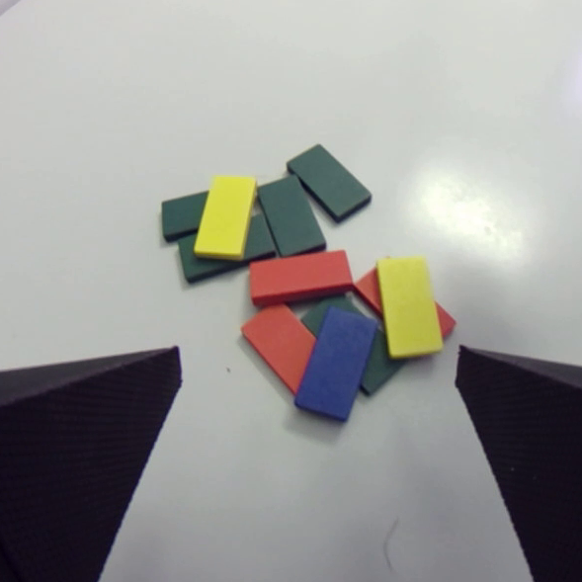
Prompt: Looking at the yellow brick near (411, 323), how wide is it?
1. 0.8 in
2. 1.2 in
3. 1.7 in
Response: 1.

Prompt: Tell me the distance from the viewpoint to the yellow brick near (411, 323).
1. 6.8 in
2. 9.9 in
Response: 1.

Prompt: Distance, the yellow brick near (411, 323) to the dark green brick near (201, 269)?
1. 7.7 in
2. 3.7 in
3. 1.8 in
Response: 2.

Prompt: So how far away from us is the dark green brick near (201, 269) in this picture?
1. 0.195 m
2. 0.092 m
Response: 1.

